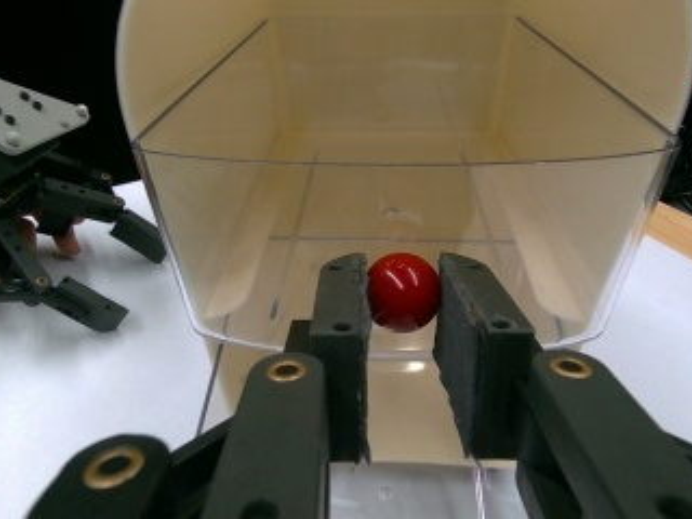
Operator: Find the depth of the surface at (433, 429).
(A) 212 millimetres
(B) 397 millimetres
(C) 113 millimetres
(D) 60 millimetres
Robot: A
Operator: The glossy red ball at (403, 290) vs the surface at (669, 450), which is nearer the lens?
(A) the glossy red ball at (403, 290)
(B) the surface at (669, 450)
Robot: B
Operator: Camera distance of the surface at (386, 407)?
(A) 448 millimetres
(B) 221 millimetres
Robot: B
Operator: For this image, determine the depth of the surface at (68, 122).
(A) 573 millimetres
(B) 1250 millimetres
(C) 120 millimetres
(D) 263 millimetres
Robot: D
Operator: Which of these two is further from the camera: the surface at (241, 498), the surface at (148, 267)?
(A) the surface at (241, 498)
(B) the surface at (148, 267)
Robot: B
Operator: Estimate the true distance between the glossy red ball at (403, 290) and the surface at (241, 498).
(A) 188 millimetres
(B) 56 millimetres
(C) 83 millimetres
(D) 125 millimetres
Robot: B
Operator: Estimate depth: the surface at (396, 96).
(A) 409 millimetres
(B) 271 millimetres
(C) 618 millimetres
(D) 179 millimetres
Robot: B
